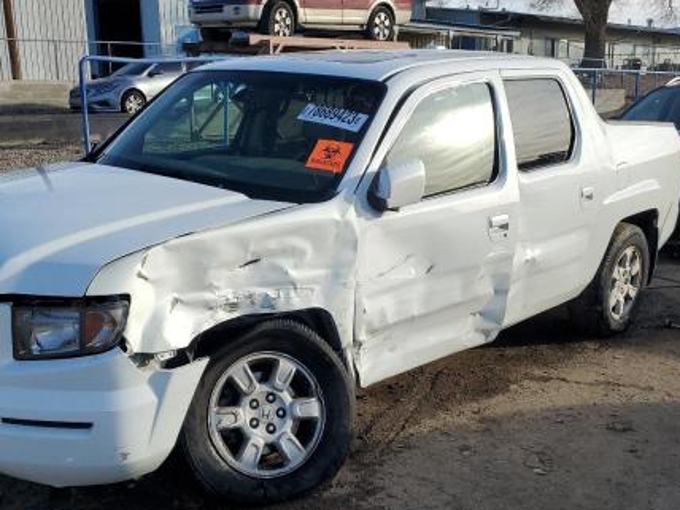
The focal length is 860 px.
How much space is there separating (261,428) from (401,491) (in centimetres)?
72

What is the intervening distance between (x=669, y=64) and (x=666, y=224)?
33.8 metres

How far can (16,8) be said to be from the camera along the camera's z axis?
2491 centimetres

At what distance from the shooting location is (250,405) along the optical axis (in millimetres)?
3412

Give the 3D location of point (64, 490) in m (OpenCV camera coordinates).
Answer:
(-1.18, 1.01, 3.57)

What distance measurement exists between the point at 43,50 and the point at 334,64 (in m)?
23.3

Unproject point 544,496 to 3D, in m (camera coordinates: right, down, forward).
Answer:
(0.88, 1.05, 3.75)

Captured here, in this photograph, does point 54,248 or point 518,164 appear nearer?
point 54,248

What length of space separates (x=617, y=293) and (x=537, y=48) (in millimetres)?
39775

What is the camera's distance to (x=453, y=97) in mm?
4418

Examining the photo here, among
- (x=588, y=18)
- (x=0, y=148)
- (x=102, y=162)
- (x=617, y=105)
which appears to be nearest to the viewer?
(x=102, y=162)

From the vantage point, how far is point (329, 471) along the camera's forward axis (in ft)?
11.8

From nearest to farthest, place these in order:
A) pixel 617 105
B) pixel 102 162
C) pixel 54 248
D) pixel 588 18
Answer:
pixel 54 248 → pixel 102 162 → pixel 617 105 → pixel 588 18

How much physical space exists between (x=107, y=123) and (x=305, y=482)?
14600mm

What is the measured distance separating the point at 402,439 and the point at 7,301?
2153 millimetres

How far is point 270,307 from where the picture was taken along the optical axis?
11.0ft

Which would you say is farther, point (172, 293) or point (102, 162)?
point (102, 162)

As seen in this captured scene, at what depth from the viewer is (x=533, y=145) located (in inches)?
193

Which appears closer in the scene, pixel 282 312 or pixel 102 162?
pixel 282 312

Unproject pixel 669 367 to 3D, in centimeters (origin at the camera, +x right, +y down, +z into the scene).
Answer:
(206, 71, 552)

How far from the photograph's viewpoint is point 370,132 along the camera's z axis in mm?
3929

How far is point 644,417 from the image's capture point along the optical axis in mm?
4681

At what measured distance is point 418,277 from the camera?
4.02 metres
